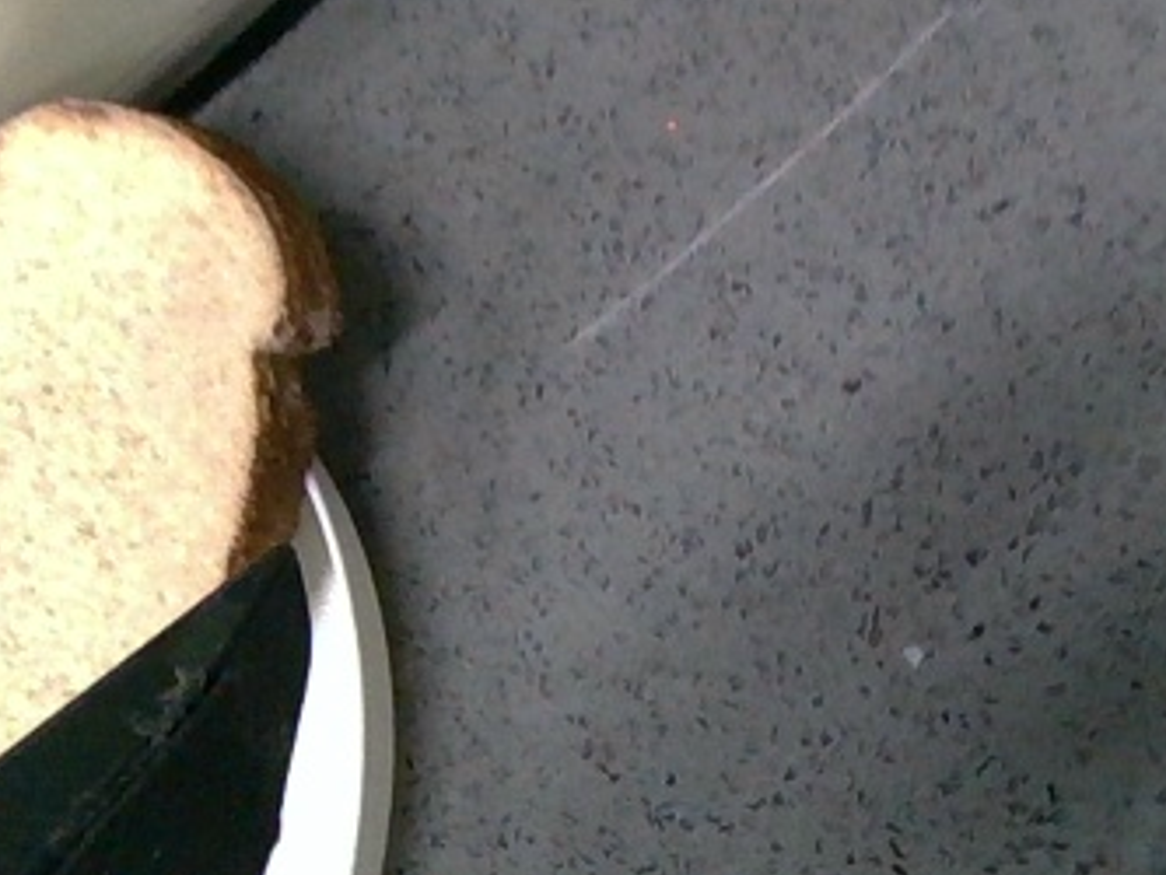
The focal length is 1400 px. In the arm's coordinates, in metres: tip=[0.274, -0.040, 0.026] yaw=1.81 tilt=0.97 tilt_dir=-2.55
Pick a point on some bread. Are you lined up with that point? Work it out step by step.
Bread: at (92, 446)
Where the gripper would land, going straight down: (1155, 691)
Error right in the picture: about -0.178 m
Error up in the picture: about 0.043 m
Picture right, in the arm's axes = (cos(yaw), sin(yaw)) = (cos(1.81), sin(1.81)) = (-0.237, 0.972)
Picture up, in the arm's axes = (-sin(yaw), cos(yaw)) = (-0.972, -0.237)
Move = error right * picture right + error up * picture up = -0.178 * (-0.237, 0.972) + 0.043 * (-0.972, -0.237) = (0.000, -0.183) m
Target = tip + move = (0.274, -0.040) + (0.000, -0.183) = (0.274, -0.223) m
Distance to move = sqrt(0.000^2 + (-0.183)^2) = 0.183 m
Lined up (within 0.02 m)? 0.183 >= 0.02, so no
